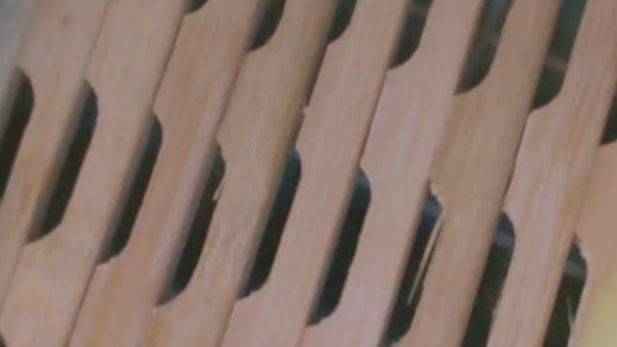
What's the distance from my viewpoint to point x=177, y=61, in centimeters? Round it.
19 cm
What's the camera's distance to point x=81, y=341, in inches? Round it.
7 in
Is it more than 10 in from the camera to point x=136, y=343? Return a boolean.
false
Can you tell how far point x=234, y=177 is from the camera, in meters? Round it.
0.18 m
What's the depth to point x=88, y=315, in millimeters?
180 mm
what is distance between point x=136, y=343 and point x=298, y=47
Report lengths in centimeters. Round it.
6 cm
